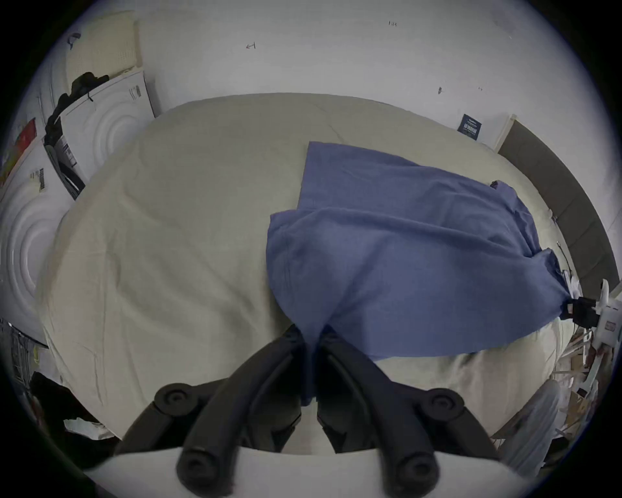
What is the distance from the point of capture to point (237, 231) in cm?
18.9

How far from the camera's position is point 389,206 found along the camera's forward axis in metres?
0.222

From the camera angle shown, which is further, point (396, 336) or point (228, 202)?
point (228, 202)

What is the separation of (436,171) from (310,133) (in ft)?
0.851

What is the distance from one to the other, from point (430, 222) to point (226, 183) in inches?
11.27

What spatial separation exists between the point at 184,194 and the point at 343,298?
0.254 m

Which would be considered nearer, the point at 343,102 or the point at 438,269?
the point at 438,269

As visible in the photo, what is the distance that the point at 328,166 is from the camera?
25.8 cm

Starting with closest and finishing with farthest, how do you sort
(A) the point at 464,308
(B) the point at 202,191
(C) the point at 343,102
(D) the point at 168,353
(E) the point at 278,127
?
1. (D) the point at 168,353
2. (A) the point at 464,308
3. (B) the point at 202,191
4. (E) the point at 278,127
5. (C) the point at 343,102

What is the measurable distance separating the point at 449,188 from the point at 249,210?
325 mm

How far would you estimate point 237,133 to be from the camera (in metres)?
0.327

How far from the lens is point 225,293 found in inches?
6.06

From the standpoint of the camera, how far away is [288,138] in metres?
0.309

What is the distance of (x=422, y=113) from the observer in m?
0.711

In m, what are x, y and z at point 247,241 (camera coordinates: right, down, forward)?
(-0.066, -0.009, 0.183)

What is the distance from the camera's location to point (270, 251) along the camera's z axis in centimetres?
17.5

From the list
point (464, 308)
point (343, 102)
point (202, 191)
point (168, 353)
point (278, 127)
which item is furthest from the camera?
point (343, 102)

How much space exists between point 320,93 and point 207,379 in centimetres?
107.0

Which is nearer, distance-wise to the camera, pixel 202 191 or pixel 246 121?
pixel 202 191

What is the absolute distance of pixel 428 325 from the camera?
15.2cm

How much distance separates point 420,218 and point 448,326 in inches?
5.50

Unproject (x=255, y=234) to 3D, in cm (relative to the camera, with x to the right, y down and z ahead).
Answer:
(-5.8, -1.6, 18.7)

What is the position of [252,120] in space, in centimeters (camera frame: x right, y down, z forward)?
(-15.0, -32.9, 37.5)
